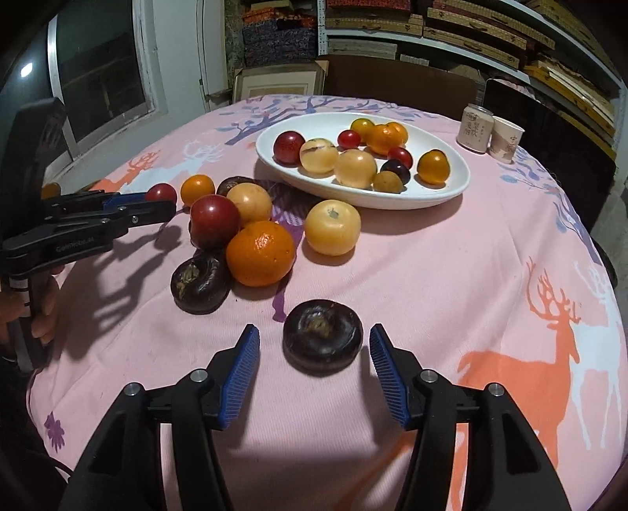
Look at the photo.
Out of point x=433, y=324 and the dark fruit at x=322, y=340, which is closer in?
The dark fruit at x=322, y=340.
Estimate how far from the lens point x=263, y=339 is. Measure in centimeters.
About 13.8 cm.
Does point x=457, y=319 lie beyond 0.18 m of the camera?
No.
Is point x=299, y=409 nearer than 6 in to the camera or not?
Yes.
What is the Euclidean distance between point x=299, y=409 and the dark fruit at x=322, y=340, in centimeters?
About 4.0 cm.
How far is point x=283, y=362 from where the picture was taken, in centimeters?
About 12.8 cm.
